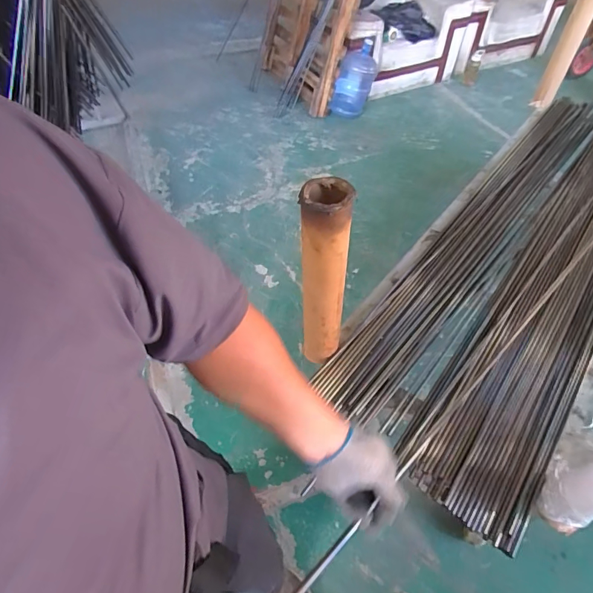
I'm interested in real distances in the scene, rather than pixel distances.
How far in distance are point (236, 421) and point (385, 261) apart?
1075mm

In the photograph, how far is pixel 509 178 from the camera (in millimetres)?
1530

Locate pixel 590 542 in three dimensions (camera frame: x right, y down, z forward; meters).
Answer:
(1.001, 0.838, 1.381)

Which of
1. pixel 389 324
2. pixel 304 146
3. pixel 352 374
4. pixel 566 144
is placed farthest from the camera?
pixel 304 146

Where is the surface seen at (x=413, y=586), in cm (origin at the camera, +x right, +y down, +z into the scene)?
(35.6, 87.7, 122.8)

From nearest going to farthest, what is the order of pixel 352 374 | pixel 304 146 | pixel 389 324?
pixel 352 374
pixel 389 324
pixel 304 146

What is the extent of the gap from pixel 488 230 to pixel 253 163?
5.151 ft

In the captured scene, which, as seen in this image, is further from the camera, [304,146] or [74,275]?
[304,146]

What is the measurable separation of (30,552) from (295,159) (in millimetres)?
2601

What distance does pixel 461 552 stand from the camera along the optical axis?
127.3 cm

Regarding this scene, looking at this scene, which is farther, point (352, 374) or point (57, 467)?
point (352, 374)

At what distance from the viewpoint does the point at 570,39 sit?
1.71 m

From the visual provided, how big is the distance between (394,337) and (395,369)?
0.10 m

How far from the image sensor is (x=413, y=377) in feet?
3.50

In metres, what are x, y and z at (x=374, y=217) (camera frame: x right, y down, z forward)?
(0.436, -0.439, 2.255)

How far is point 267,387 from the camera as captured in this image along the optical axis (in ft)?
1.53

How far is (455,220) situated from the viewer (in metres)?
1.41

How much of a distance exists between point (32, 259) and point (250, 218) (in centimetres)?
210.3

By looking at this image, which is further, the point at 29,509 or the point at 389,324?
the point at 389,324

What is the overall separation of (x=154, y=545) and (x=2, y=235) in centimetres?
24.5

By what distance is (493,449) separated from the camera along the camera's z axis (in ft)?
3.08

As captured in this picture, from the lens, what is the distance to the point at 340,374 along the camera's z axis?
1.03 meters

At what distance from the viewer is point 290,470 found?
4.686ft
